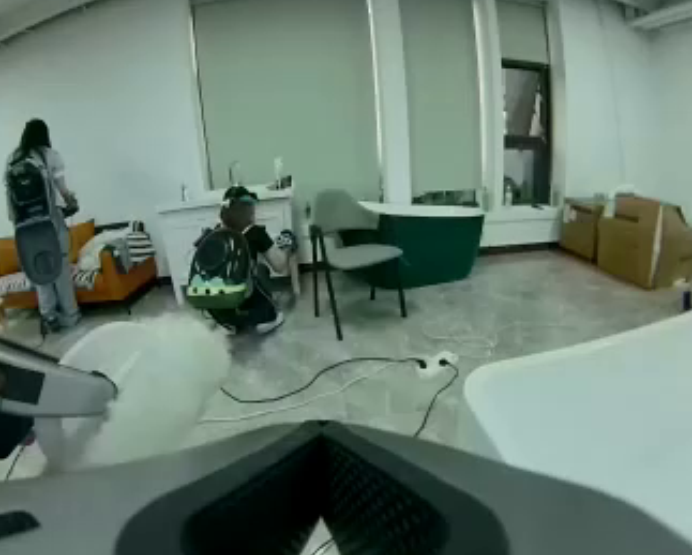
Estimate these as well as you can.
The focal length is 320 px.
what is distance of the point at (459, 185) to the camera
(in centimetres) Digits only.
Answer:
292
What is the depth value of the point at (365, 110)? (in centimetres) Digits only.
Answer:
263
Please tell me the depth of the point at (181, 146) as seen from the camera. (in centimetres) Digits only.
Answer:
242
